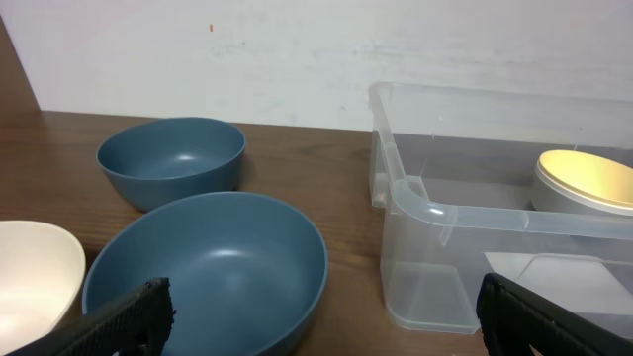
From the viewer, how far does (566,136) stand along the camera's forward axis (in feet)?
1.383

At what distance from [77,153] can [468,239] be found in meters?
0.548

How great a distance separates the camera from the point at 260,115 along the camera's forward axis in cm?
60.5

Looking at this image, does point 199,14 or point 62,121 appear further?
point 62,121

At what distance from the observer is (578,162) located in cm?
39.5

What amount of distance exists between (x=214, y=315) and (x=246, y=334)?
1.34 inches

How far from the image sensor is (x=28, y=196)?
0.391 meters

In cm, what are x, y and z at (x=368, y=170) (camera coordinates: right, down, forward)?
(7.5, -1.3, 49.2)

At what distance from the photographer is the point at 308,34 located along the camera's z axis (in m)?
0.524

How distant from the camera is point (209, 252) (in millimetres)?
314

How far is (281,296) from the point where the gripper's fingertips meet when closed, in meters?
0.205

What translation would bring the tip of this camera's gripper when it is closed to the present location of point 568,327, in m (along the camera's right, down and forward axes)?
(0.051, -0.004, -0.031)

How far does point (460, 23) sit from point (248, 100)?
0.378m

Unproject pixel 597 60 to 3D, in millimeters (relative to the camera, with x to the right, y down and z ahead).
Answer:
(464, -196, 529)

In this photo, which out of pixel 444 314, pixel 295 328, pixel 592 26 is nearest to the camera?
pixel 295 328

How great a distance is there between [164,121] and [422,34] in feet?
1.377

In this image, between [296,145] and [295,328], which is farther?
[296,145]

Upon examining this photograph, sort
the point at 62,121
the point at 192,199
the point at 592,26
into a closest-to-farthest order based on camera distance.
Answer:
the point at 192,199, the point at 592,26, the point at 62,121

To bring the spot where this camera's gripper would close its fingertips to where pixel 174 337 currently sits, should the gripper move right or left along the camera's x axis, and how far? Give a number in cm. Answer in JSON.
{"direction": "left", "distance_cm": 11.2}

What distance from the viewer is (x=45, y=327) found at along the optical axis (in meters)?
0.248

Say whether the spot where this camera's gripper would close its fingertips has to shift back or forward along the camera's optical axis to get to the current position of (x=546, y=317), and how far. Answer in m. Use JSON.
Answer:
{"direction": "back", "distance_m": 0.026}

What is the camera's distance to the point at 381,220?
0.393m

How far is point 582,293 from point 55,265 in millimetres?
397

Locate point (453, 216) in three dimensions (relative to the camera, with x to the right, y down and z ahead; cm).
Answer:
(7.8, 2.2, 18.6)

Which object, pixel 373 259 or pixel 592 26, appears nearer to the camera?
pixel 373 259

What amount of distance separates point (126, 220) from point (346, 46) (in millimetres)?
413

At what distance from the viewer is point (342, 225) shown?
378mm
